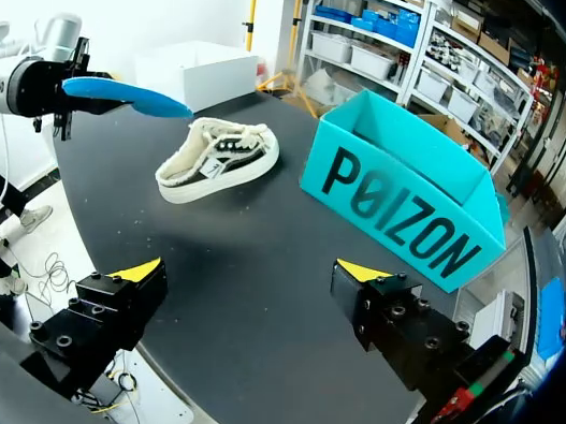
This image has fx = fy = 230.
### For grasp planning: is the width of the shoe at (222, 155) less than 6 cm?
No

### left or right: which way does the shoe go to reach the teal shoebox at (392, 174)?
right

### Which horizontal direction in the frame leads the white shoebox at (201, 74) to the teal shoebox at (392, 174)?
right

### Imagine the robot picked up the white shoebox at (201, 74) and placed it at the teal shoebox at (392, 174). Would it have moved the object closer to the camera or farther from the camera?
closer

